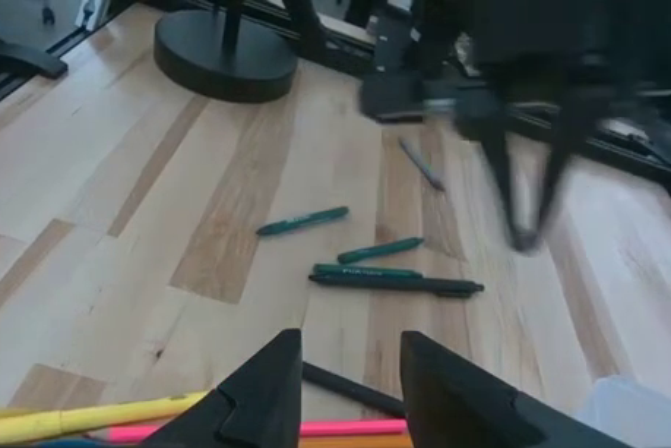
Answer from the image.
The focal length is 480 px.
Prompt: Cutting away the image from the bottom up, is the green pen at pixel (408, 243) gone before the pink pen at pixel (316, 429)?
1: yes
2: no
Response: 2

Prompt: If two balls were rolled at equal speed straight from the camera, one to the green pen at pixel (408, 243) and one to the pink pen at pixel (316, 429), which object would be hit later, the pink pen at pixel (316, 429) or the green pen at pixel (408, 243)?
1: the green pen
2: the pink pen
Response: 1

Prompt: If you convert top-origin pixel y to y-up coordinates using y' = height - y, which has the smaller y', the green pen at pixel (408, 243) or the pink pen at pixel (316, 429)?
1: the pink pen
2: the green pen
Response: 1

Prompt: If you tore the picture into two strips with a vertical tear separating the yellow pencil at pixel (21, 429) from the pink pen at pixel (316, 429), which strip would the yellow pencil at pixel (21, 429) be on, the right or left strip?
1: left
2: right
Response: 1

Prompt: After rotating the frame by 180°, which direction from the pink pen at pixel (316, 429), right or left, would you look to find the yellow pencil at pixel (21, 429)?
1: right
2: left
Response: 1

